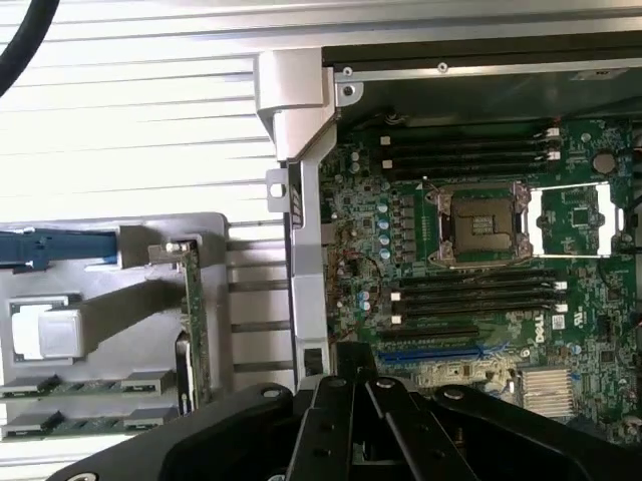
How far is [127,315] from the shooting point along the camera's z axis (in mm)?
298

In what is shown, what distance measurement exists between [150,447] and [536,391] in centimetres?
38.0

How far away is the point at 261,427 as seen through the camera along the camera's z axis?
0.314 ft

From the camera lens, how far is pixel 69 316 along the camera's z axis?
0.232 m

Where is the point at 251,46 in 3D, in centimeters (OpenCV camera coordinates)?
(-6.6, -18.8, 37.1)

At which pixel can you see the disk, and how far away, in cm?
[60, 248], 26.4 cm

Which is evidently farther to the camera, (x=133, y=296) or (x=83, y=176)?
(x=83, y=176)

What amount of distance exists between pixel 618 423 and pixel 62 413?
20.83 inches

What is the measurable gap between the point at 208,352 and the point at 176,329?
43 mm

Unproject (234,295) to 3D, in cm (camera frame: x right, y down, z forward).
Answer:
(-8.3, 4.9, 38.1)

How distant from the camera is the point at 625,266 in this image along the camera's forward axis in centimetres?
36.6

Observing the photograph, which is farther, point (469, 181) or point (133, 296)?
point (469, 181)

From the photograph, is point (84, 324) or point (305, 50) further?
point (84, 324)

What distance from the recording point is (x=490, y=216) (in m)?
0.360

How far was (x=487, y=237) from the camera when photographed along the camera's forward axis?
0.361 meters

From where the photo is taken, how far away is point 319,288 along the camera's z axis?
0.209 metres

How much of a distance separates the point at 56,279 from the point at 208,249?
5.79 inches

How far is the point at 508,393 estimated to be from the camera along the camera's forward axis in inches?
14.49
